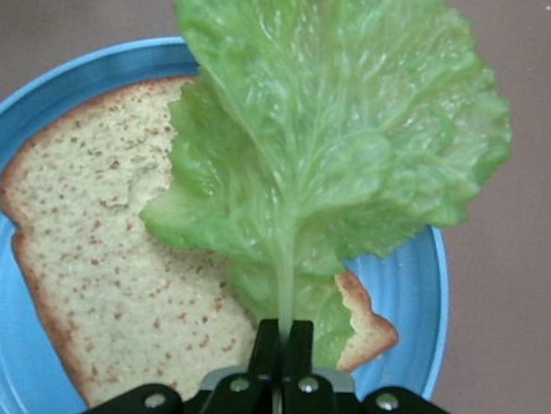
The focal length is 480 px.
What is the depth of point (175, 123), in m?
0.161
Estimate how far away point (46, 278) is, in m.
0.169
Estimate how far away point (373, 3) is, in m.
0.146
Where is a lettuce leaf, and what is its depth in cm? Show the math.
Location: (339, 122)
Endpoints: (178, 21), (438, 226)
Apparent size = √((438 - 178)² + (226 - 21)²) = 331 px
Actual size ≈ 10.2 cm
Distance from the camera = focal length × actual size / apparent size = 480 × 10.2 / 331 = 14.8 cm
